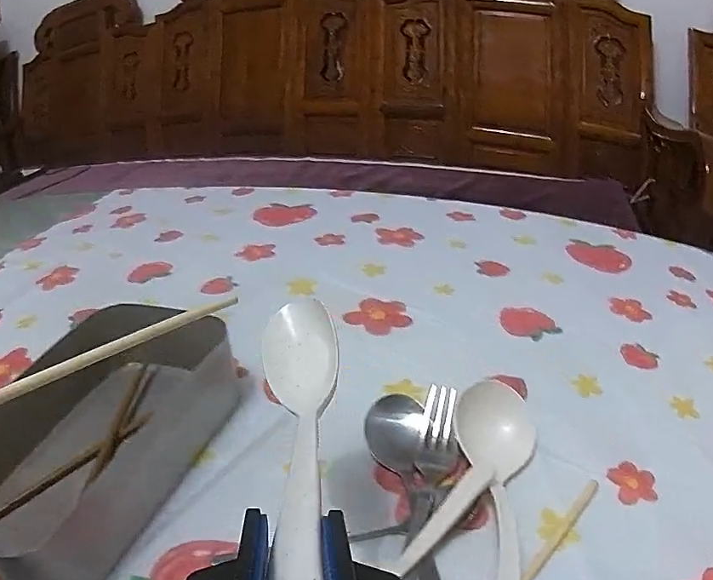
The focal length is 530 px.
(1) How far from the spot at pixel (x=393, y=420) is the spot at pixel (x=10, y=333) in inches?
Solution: 15.6 inches.
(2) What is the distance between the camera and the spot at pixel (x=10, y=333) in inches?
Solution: 17.5 inches.
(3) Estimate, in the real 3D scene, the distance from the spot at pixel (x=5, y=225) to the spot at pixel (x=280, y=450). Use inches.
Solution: 31.2 inches.
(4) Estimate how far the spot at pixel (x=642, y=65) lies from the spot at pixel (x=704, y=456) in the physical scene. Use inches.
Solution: 44.5 inches.
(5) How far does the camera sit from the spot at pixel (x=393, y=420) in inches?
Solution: 11.8 inches.
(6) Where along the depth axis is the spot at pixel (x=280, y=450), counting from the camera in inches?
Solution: 12.0 inches.
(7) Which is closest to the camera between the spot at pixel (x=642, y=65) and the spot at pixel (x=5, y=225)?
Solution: The spot at pixel (x=5, y=225).
